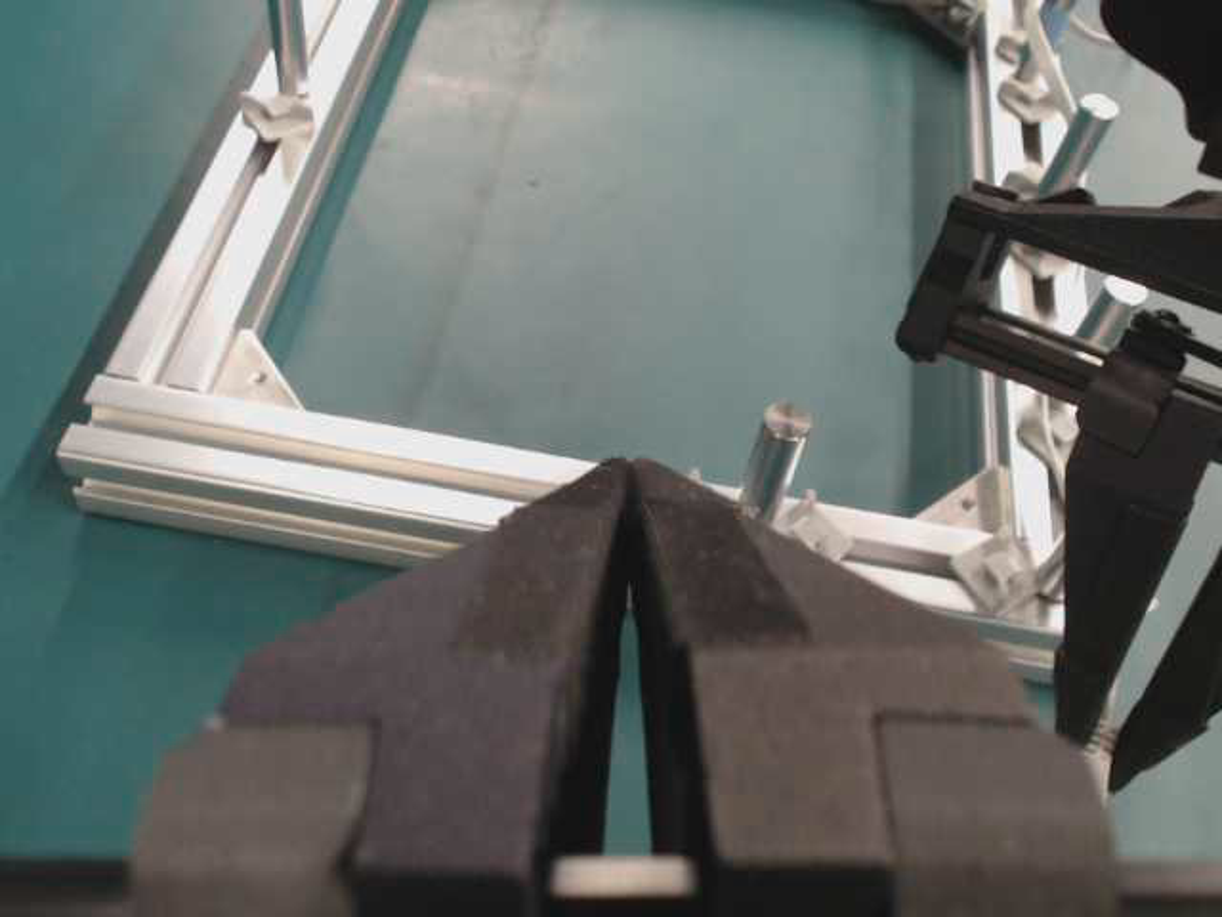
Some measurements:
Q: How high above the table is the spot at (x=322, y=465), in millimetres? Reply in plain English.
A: It's 17 mm up.
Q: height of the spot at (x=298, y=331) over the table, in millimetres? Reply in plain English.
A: Its height is 0 mm.
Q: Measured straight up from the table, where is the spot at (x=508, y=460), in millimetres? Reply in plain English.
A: Its height is 24 mm.
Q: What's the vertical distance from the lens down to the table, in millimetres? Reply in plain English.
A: The camera is at 314 mm.
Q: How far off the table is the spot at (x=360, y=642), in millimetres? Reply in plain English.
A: It's 250 mm up.
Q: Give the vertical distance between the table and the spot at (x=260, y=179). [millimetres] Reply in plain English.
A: It's 20 mm up.
